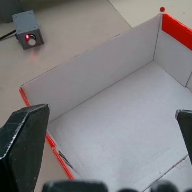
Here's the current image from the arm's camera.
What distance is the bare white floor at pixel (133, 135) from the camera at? about 10.2 inches
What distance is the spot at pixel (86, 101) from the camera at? about 11.7 inches
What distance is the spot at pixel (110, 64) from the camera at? about 10.8 inches
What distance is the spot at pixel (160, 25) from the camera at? about 10.9 inches
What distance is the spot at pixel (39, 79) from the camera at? about 8.6 inches
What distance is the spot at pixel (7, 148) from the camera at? about 2.4 inches
